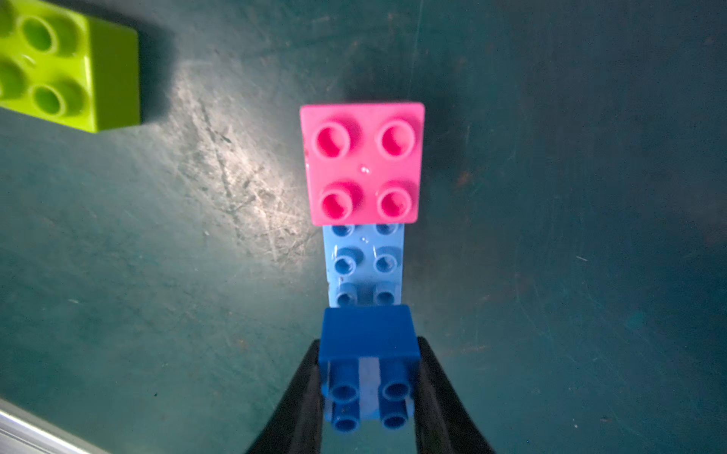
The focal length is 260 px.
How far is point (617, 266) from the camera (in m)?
0.14
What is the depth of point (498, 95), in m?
0.10
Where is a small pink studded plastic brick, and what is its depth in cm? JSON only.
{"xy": [362, 140], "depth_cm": 6.6}
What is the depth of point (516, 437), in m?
0.19
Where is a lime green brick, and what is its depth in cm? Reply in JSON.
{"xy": [69, 55], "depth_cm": 7.4}
